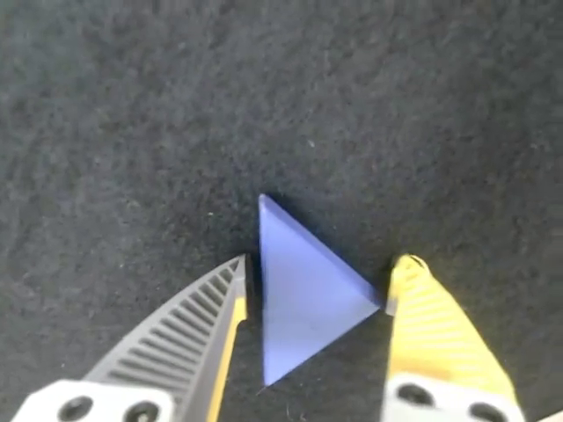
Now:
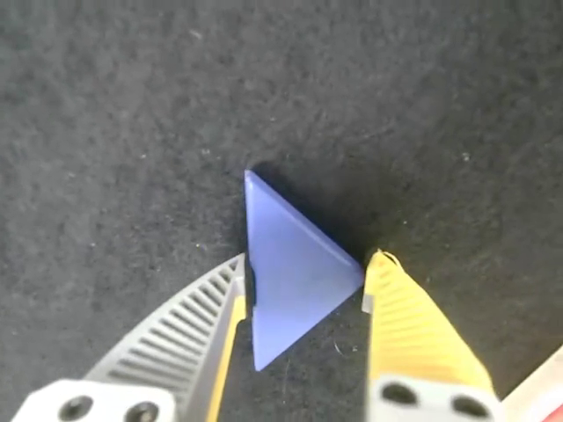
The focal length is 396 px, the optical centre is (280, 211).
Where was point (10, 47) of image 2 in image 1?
[144, 85]
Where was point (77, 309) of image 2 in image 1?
[75, 316]
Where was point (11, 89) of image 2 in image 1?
[123, 119]
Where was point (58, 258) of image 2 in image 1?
[82, 269]
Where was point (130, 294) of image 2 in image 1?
[135, 320]
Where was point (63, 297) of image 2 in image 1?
[67, 302]
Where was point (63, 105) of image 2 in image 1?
[166, 152]
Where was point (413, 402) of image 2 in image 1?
on the gripper
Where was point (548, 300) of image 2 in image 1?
out of view
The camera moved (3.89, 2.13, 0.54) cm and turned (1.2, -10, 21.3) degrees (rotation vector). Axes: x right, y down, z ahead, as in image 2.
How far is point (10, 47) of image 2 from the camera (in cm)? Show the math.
Same point in image 1: (144, 85)
Lens distortion: small
Corrected for the turn = (144, 85) rotated by (-1.2, 10, -21.3) degrees = (184, 142)
Shift in x = 184 - 10 = 174 px
Pixels from centre = 184 - 280 = -96 px
Depth = (focal length * move right - pixels from centre * move ahead) / shift = (396 * 3.89 - (-96) * 0.54) / 174 = (1540.44 - (-51.84)) / 174 = 1592.28 / 174 = 9.2 cm
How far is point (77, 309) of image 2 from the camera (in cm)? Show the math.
Same point in image 1: (75, 316)
Lens distortion: small
Corrected for the turn = (75, 316) rotated by (-1.2, 10, -21.3) degrees = (203, 370)
Shift in x = 203 - 77 = 126 px
Pixels from centre = 203 - 280 = -77 px
Depth = (focal length * move right - pixels from centre * move ahead) / shift = (396 * 3.89 - (-77) * 0.54) / 126 = (1540.44 - (-41.58)) / 126 = 1582.02 / 126 = 12.6 cm
